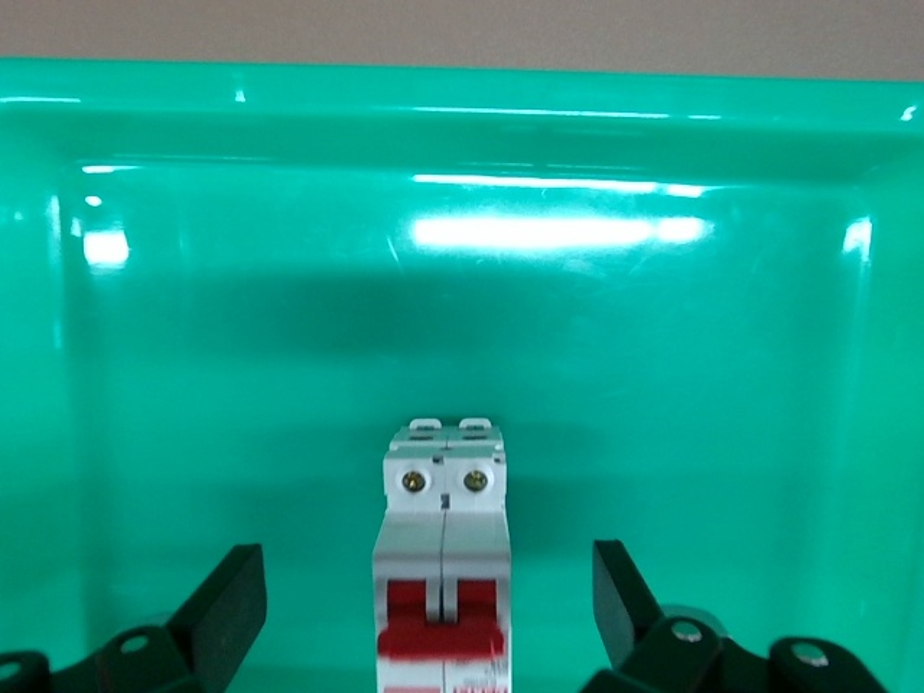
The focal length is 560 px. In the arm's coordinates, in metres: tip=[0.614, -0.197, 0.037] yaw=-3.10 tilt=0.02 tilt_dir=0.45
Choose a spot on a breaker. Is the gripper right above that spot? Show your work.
Breaker: at (441, 556)
Spot straight below the gripper: (428, 552)
Error right in the image ≈ 0.004 m
Error up in the image ≈ 0.008 m
Image right, in the arm's axes = (cos(yaw), sin(yaw)) = (cos(-3.10), sin(-3.10)) = (-0.999, -0.042)
Image up, in the arm's axes = (-sin(yaw), cos(yaw)) = (0.042, -0.999)
Move = error right × image right + error up × image up = 0.004 × (-0.999, -0.042) + 0.008 × (0.042, -0.999) = (-0.004, -0.008) m
New position = tip + move = (0.614, -0.197) + (-0.004, -0.008) = (0.610, -0.205) m
Length of the move = √((-0.004)² + (-0.008)²) = 0.009 m
Lined up (within 0.02 m)? 0.009 < 0.02, so yes
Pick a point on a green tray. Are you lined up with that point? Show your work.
Green tray: at (264, 266)
Spot straight below the gripper: (428, 552)
Error right in the image ≈ -0.059 m
Error up in the image ≈ 0.085 m
Image right, in the arm's axes = (cos(yaw), sin(yaw)) = (cos(-3.10), sin(-3.10)) = (-0.999, -0.042)
Image up, in the arm's axes = (-sin(yaw), cos(yaw)) = (0.042, -0.999)
Move = error right × image right + error up × image up = -0.059 × (-0.999, -0.042) + 0.085 × (0.042, -0.999) = (0.063, -0.082) m
New position = tip + move = (0.614, -0.197) + (0.063, -0.082) = (0.677, -0.279) m
Length of the move = √(0.063² + (-0.082)²) = 0.103 m
Lined up (within 0.02 m)? 0.103 ≥ 0.02, so no
